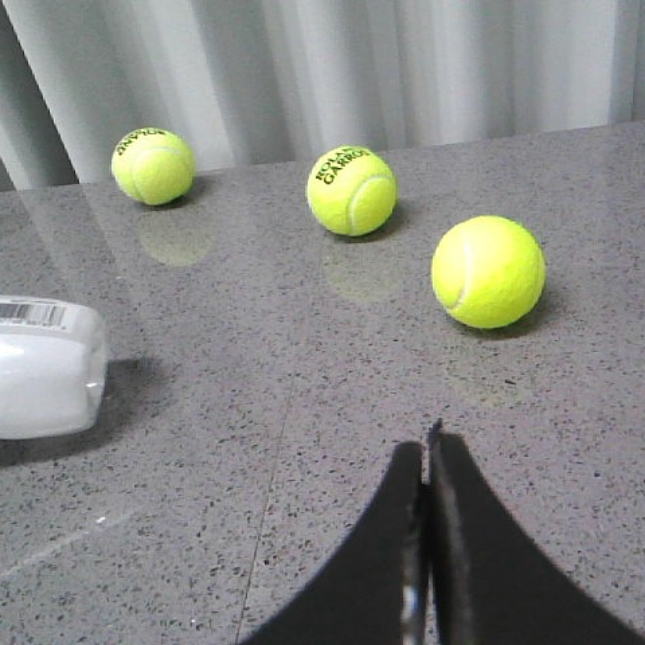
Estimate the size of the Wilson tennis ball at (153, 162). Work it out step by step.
True size ~ 6.5 cm
Endpoints: (153, 128), (153, 204)
Size in the image = 204 - 128 = 76 px
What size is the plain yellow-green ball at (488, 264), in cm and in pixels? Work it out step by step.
True size ~ 6.6 cm
Endpoints: (488, 215), (488, 328)
Size in the image = 328 - 215 = 113 px
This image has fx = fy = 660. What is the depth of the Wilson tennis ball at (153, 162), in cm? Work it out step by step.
Depth = focal length * true size / size in the image = 660 * 6.5 / 76 = 56.4 cm
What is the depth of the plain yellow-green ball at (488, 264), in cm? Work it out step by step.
Depth = focal length * true size / size in the image = 660 * 6.6 / 113 = 38.5 cm
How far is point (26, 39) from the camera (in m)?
0.602
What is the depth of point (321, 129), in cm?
66.7
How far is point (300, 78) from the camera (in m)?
0.642
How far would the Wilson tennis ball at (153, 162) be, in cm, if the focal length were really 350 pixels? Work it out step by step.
Depth = focal length * true size / size in the image = 350 * 6.5 / 76 = 29.9 cm
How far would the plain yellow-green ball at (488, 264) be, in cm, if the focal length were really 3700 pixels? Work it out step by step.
Depth = focal length * true size / size in the image = 3700 * 6.6 / 113 = 216.1 cm
